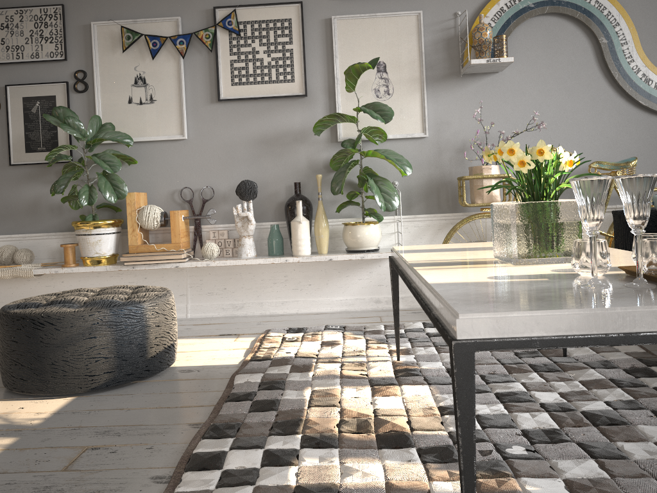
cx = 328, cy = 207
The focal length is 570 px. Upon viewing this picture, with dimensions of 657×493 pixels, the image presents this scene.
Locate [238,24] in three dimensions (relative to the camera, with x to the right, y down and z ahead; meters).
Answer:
(-0.58, -1.17, 3.65)

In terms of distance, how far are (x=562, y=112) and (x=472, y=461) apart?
10.2 feet

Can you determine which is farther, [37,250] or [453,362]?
[37,250]

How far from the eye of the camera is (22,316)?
7.25 ft

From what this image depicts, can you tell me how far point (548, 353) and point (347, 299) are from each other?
149 cm

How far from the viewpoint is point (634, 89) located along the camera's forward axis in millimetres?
3569

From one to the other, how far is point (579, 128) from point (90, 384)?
3.13 metres

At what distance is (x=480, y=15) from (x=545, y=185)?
2.23 metres

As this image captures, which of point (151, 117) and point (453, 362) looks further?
point (151, 117)

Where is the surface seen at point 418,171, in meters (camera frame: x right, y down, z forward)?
(0.58, -0.23, 3.66)

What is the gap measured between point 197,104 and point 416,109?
55.8 inches

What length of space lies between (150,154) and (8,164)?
0.95 metres

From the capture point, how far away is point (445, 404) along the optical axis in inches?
74.3

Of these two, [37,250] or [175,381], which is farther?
[37,250]

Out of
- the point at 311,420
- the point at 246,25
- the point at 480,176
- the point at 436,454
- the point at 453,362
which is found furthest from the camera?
the point at 246,25

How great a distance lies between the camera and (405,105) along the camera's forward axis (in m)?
3.63

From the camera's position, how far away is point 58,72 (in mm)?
3726

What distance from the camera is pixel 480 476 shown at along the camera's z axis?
139cm

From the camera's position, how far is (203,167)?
3702mm

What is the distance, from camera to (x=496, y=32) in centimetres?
359

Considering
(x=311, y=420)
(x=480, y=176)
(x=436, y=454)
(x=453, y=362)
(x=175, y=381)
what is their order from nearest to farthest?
(x=453, y=362)
(x=436, y=454)
(x=311, y=420)
(x=175, y=381)
(x=480, y=176)

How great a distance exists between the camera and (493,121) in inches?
143

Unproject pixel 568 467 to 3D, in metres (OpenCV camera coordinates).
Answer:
(0.60, 0.65, 1.42)
